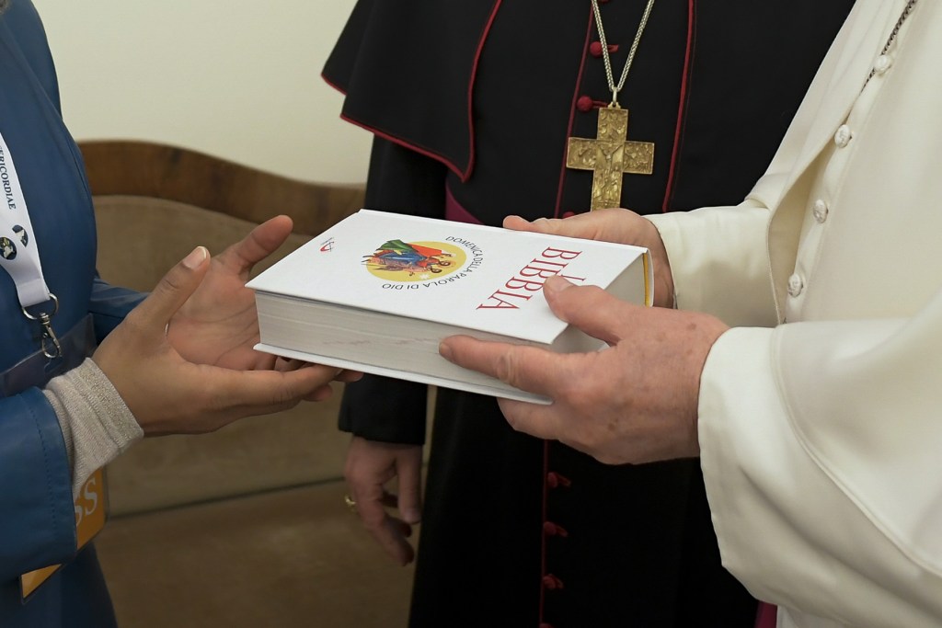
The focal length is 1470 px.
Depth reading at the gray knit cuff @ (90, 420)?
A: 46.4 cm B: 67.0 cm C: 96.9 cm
C

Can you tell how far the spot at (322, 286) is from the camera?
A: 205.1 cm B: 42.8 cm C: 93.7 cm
C

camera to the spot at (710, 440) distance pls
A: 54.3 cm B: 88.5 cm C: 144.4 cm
B

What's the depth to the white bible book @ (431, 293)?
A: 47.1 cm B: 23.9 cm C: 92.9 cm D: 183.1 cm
C

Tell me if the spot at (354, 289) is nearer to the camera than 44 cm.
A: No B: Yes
A

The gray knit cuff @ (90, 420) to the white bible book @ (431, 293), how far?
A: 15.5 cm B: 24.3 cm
B

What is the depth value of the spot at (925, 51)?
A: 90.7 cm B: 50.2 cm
A

